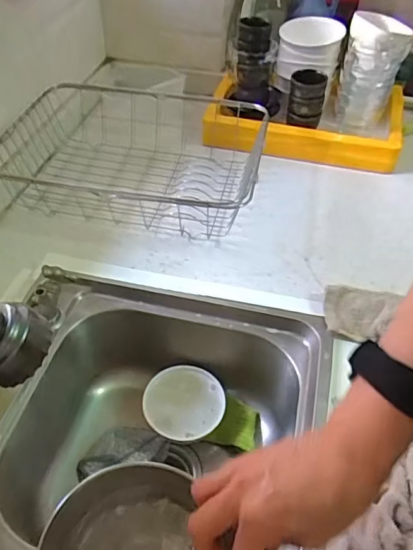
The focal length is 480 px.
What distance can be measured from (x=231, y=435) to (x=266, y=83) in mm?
584

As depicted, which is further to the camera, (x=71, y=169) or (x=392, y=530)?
(x=71, y=169)

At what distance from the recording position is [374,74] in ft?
2.500

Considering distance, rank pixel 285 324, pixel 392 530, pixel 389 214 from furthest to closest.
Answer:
pixel 389 214 > pixel 285 324 > pixel 392 530

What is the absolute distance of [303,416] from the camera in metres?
0.551

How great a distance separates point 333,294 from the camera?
2.037ft

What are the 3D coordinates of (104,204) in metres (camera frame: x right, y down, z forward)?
(-0.154, -0.105, 0.731)

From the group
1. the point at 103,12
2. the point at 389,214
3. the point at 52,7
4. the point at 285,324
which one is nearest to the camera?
the point at 285,324

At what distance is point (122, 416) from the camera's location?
0.686 meters

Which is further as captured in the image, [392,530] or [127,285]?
[127,285]

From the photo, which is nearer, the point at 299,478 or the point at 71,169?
the point at 299,478

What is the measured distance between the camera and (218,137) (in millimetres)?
893

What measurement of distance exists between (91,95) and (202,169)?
0.252 metres

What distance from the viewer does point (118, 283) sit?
63.9 centimetres

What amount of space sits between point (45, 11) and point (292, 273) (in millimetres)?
599

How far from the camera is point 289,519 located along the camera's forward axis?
0.281 meters

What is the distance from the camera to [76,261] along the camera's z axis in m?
0.671

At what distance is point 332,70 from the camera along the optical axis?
2.931ft

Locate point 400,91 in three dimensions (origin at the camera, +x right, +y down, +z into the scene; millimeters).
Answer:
(379, -354, 975)

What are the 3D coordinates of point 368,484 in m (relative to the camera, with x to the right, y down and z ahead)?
(0.097, 0.127, 0.286)

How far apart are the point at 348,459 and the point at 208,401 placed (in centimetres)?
36.5

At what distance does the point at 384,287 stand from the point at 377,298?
45 millimetres

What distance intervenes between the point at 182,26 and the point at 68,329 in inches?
25.72
